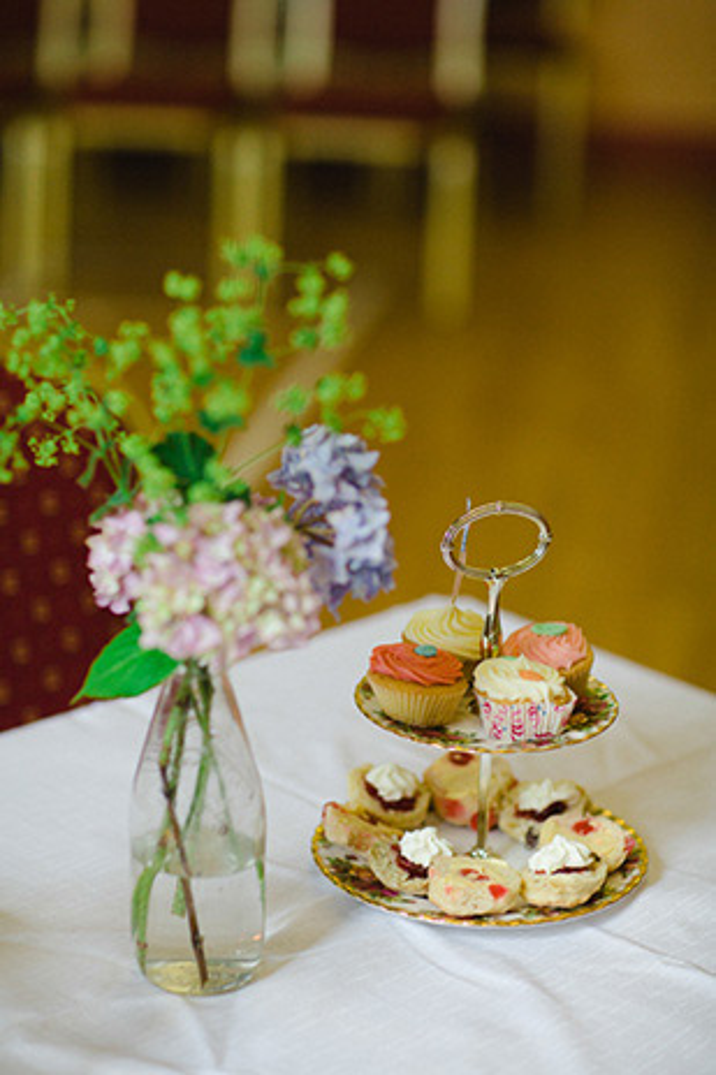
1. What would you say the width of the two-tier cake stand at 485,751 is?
19 cm
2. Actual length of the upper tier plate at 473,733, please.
15 cm
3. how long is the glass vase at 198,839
19 cm
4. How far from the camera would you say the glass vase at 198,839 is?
133 cm
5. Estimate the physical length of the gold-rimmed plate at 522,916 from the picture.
20 cm
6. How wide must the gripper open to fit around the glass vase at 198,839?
7 cm
